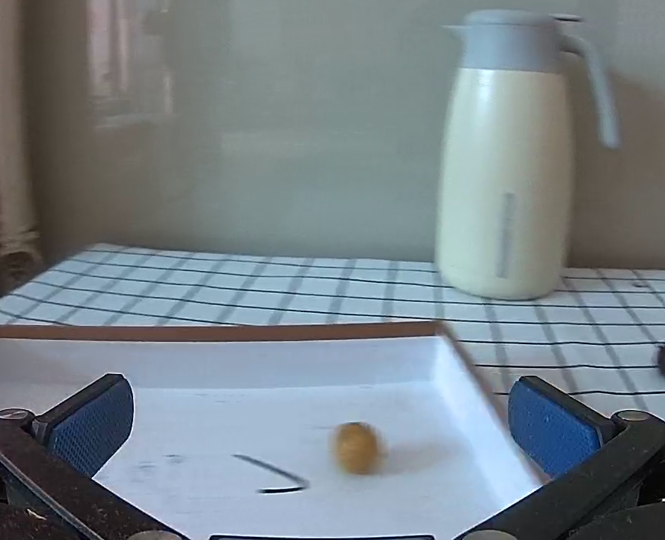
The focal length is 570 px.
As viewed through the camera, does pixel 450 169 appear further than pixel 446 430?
Yes

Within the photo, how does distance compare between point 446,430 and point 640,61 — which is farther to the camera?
point 640,61

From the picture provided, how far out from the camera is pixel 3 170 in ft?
2.081

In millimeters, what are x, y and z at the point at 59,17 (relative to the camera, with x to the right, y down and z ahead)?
(-367, -336, 653)

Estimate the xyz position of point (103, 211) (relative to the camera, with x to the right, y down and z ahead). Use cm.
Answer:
(-30.7, -7.6, 72.4)

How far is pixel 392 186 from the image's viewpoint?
2.159ft

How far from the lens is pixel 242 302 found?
54.3cm

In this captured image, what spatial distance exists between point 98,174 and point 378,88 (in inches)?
15.03

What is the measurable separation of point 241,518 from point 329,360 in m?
0.142

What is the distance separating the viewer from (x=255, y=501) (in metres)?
0.280

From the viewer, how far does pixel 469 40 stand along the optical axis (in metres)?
0.508

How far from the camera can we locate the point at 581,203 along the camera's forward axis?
627 mm

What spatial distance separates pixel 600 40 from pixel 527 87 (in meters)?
0.182

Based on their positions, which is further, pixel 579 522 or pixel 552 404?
pixel 552 404

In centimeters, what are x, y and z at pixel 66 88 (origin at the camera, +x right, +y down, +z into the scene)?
(-35.6, -24.0, 68.1)

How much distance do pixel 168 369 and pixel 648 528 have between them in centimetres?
35.2

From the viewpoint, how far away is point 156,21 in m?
0.640

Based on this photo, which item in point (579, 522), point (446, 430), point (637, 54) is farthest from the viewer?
point (637, 54)

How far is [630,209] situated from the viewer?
0.620m

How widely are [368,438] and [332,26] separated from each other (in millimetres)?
486

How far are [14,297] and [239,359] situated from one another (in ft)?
1.000

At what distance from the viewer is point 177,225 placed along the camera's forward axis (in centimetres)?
71.4

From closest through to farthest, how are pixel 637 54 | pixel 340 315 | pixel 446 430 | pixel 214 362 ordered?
1. pixel 446 430
2. pixel 214 362
3. pixel 340 315
4. pixel 637 54
